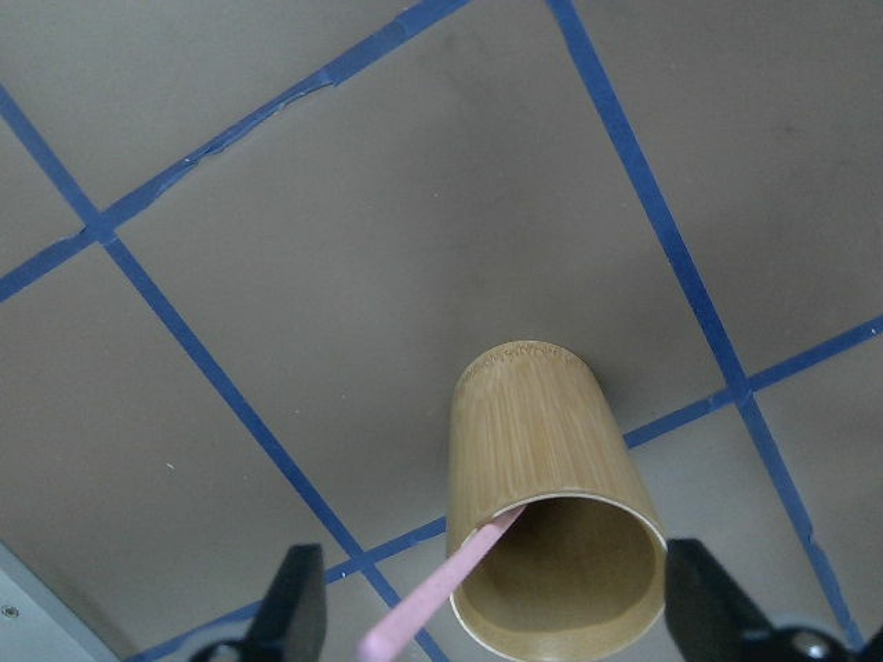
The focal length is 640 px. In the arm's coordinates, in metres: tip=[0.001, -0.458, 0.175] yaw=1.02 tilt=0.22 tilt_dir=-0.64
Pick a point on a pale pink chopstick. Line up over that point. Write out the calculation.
Pale pink chopstick: at (391, 635)
Where the gripper would land: (473, 331)
Error right in the picture: about -0.022 m
Error up in the picture: about 0.003 m
Picture right, in the arm's axes = (cos(yaw), sin(yaw)) = (cos(1.02), sin(1.02)) = (0.523, 0.852)
Picture up, in the arm's axes = (-sin(yaw), cos(yaw)) = (-0.852, 0.523)
Move = error right * picture right + error up * picture up = -0.022 * (0.523, 0.852) + 0.003 * (-0.852, 0.523) = (-0.014, -0.017) m
Target = tip + move = (0.001, -0.458) + (-0.014, -0.017) = (-0.013, -0.475) m
Distance to move = sqrt((-0.014)^2 + (-0.017)^2) = 0.022 m
Lined up already (within 0.02 m)? 0.022 >= 0.02, so no
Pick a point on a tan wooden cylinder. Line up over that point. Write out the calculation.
Tan wooden cylinder: at (569, 586)
Where the gripper would land: (473, 331)
Error right in the picture: about 0.037 m
Error up in the picture: about -0.083 m
Picture right, in the arm's axes = (cos(yaw), sin(yaw)) = (cos(1.02), sin(1.02)) = (0.523, 0.852)
Picture up, in the arm's axes = (-sin(yaw), cos(yaw)) = (-0.852, 0.523)
Move = error right * picture right + error up * picture up = 0.037 * (0.523, 0.852) + (-0.083) * (-0.852, 0.523) = (0.090, -0.012) m
Target = tip + move = (0.001, -0.458) + (0.090, -0.012) = (0.091, -0.470) m
Distance to move = sqrt(0.090^2 + (-0.012)^2) = 0.091 m
Lined up already (within 0.02 m)? 0.091 >= 0.02, so no
